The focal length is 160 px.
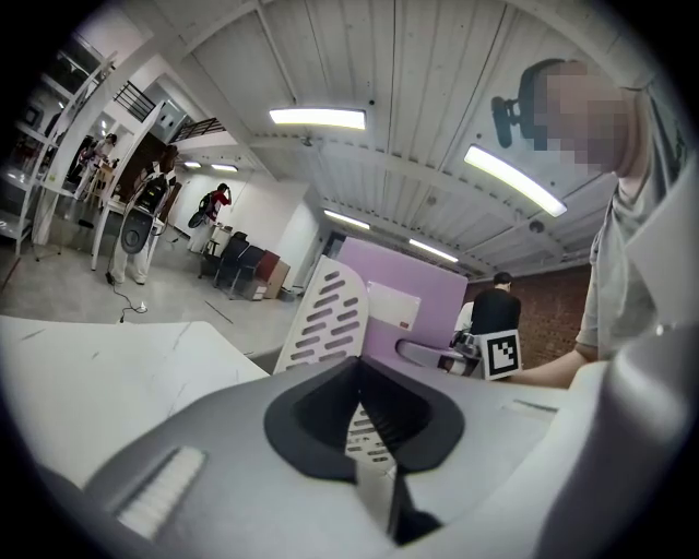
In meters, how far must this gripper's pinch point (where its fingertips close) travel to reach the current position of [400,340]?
0.161

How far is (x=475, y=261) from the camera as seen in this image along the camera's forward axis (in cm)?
365.9

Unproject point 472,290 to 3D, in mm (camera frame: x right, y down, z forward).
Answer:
(3370, 418, 4083)

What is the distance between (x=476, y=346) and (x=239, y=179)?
556.5 cm

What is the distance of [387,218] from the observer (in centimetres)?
390.1

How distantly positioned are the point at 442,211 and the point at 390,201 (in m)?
1.041

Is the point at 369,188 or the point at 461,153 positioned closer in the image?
the point at 461,153

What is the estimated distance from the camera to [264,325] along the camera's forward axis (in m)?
2.217

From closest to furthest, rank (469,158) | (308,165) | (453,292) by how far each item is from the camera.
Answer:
(453,292), (469,158), (308,165)

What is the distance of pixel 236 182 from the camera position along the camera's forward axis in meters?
3.638

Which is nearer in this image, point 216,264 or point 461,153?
point 461,153

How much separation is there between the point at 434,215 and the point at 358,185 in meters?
1.585

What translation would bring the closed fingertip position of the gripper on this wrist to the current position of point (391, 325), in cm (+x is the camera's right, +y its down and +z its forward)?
(5.4, 2.8, 14.9)

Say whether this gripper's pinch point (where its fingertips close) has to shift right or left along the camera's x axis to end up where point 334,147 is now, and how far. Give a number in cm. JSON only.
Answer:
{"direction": "left", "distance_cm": 29.3}

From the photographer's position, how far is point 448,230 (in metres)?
3.127

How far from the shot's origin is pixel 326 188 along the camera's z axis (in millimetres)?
3579

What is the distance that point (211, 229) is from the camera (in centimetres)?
300.4

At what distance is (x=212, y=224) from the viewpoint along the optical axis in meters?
2.956

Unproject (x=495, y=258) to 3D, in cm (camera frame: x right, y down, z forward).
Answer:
(327.5, -42.1, 310.9)

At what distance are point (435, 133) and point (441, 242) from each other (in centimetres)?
282.0

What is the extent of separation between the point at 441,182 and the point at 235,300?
3644 millimetres

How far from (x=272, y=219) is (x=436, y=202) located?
3.403 metres

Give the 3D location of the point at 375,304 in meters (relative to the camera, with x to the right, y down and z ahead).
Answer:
(0.035, 0.046, 0.269)

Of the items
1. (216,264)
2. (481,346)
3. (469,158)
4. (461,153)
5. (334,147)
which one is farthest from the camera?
(216,264)

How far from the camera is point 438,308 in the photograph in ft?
0.833

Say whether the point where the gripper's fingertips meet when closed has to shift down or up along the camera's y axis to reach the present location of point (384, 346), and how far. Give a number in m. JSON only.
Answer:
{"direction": "down", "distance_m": 0.061}

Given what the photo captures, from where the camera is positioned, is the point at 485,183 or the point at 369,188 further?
the point at 369,188
